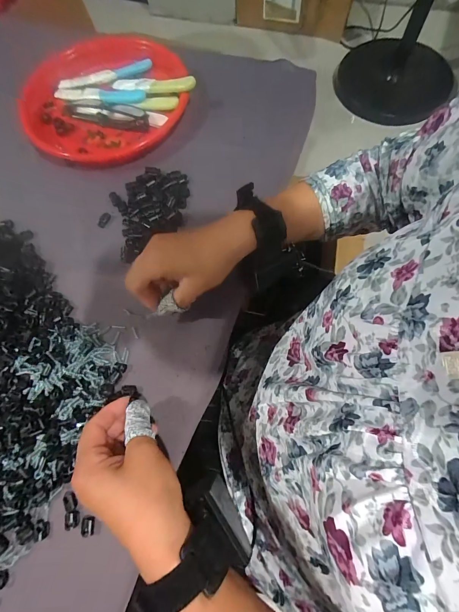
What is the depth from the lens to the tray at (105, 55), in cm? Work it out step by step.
Edges: (18, 101), (189, 100)
Physical span parallel to the image plane ≈ 27.2 cm
Span in the image = √((189 − 18)² + (101 − 100)²) = 171 px
Focal length ≈ 300 px
Depth = focal length × physical span / span in the image = 300 × 27.2 / 171 = 47.7 cm
